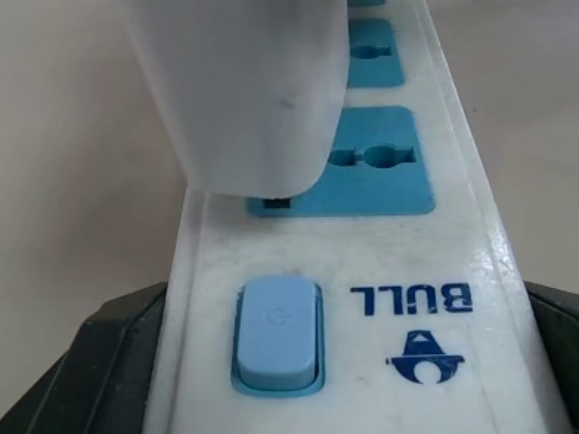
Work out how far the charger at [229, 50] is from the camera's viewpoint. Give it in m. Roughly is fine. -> 0.07 m
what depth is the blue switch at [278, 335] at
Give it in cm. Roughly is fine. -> 8 cm
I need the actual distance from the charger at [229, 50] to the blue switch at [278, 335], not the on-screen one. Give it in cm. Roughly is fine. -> 4 cm
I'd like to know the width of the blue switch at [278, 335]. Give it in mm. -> 13 mm
